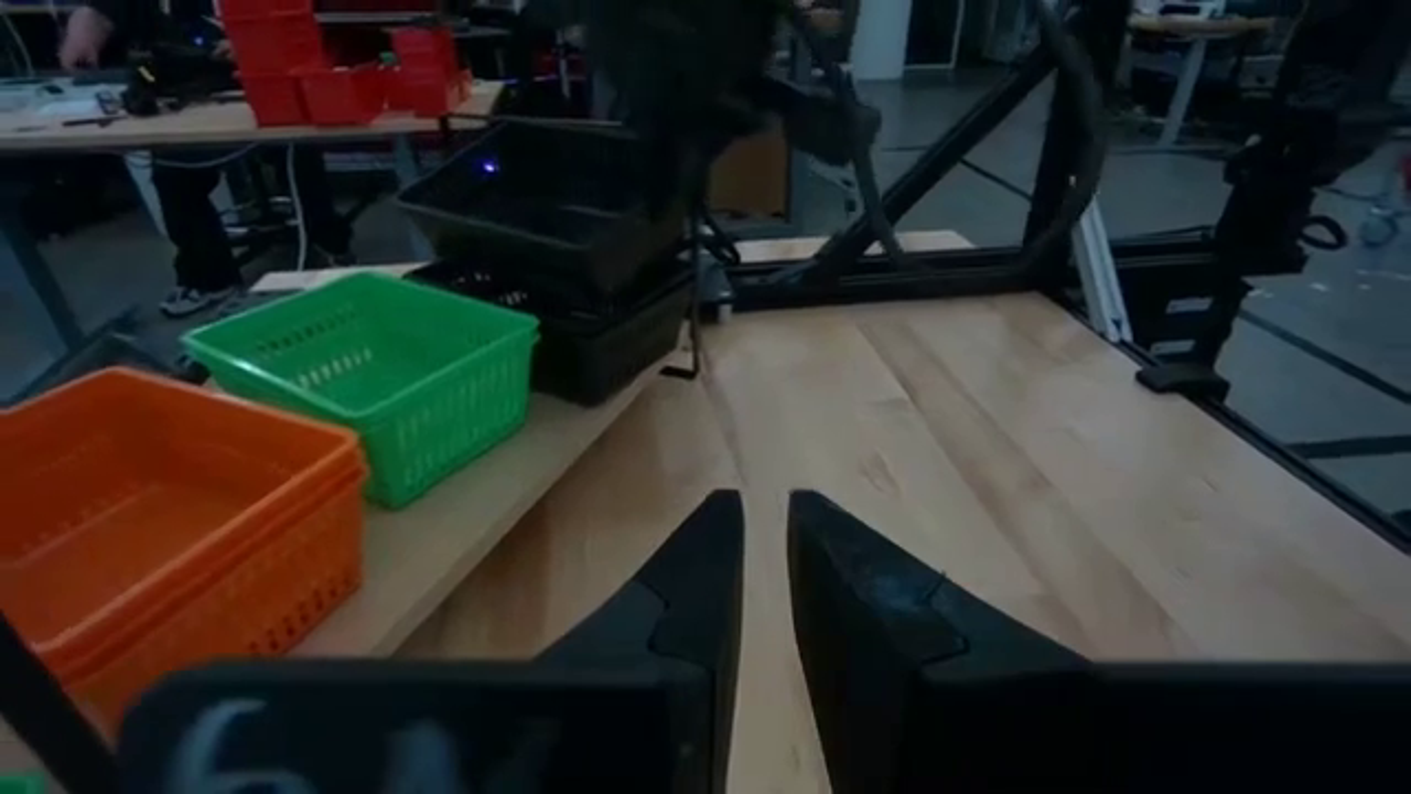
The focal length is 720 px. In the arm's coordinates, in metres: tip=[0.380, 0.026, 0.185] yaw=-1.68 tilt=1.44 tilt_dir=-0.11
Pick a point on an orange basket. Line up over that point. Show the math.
Orange basket: pixel (184, 503)
Going straight down, the gripper lands: below the picture
Offset right in the picture: about -0.258 m
Offset up in the picture: about 0.181 m
Picture right, in the arm's axes = (cos(yaw), sin(yaw)) = (cos(-1.68), sin(-1.68)) = (-0.109, -0.994)
Picture up, in the arm's axes = (-sin(yaw), cos(yaw)) = (0.994, -0.109)
Move = offset right * picture right + offset up * picture up = -0.258 * (-0.109, -0.994) + 0.181 * (0.994, -0.109) = (0.208, 0.237) m
Goal = tip + move = (0.380, 0.026) + (0.208, 0.237) = (0.588, 0.263) m
Length of the move = sqrt(0.208^2 + 0.237^2) = 0.315 m
Already lined up (within 0.02 m)? 0.315 >= 0.02, so no
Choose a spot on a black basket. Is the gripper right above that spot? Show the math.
Black basket: pixel (536, 199)
Going straight down, the gripper lands: below the picture
Offset right in the picture: about -0.129 m
Offset up in the picture: about 0.408 m
Picture right, in the arm's axes = (cos(yaw), sin(yaw)) = (cos(-1.68), sin(-1.68)) = (-0.109, -0.994)
Picture up, in the arm's axes = (-sin(yaw), cos(yaw)) = (0.994, -0.109)
Move = offset right * picture right + offset up * picture up = -0.129 * (-0.109, -0.994) + 0.408 * (0.994, -0.109) = (0.420, 0.084) m
Goal = tip + move = (0.380, 0.026) + (0.420, 0.084) = (0.800, 0.110) m
Length of the move = sqrt(0.420^2 + 0.084^2) = 0.428 m
Lined up (within 0.02 m)? 0.428 >= 0.02, so no
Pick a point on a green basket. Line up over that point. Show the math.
Green basket: pixel (380, 353)
Going straight down, the gripper lands: below the picture
Offset right in the picture: about -0.220 m
Offset up in the picture: about 0.321 m
Picture right, in the arm's axes = (cos(yaw), sin(yaw)) = (cos(-1.68), sin(-1.68)) = (-0.109, -0.994)
Picture up, in the arm's axes = (-sin(yaw), cos(yaw)) = (0.994, -0.109)
Move = offset right * picture right + offset up * picture up = -0.220 * (-0.109, -0.994) + 0.321 * (0.994, -0.109) = (0.343, 0.184) m
Goal = tip + move = (0.380, 0.026) + (0.343, 0.184) = (0.723, 0.210) m
Length of the move = sqrt(0.343^2 + 0.184^2) = 0.389 m
Already lined up (within 0.02 m)? 0.389 >= 0.02, so no
